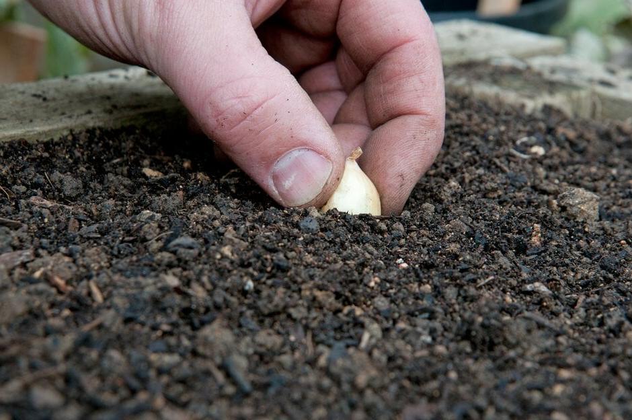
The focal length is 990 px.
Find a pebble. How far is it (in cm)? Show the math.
Position in the image: (579, 204)
Edges: (559, 194), (598, 213)
Apparent size = √((598 − 559)² + (213 − 194)²) = 43 px
Actual size ≈ 1.3 cm
Distance from the camera = focal length × actual size / apparent size = 990 × 1.3 / 43 = 29.9 cm
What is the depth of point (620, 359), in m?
0.231
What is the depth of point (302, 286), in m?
0.239
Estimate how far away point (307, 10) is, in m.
0.321
